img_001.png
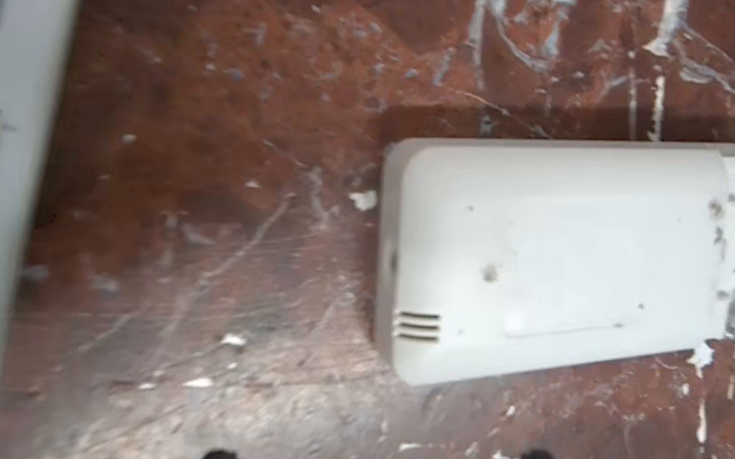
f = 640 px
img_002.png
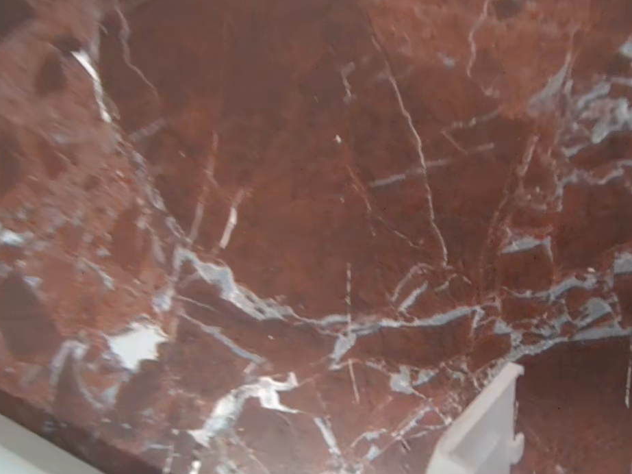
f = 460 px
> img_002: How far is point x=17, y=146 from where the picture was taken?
20.7 cm
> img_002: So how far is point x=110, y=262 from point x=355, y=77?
10.8 cm
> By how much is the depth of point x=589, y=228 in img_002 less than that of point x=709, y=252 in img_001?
4.0 cm
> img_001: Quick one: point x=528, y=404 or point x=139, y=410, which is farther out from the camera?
point x=528, y=404
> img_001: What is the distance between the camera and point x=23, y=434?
14.0 cm
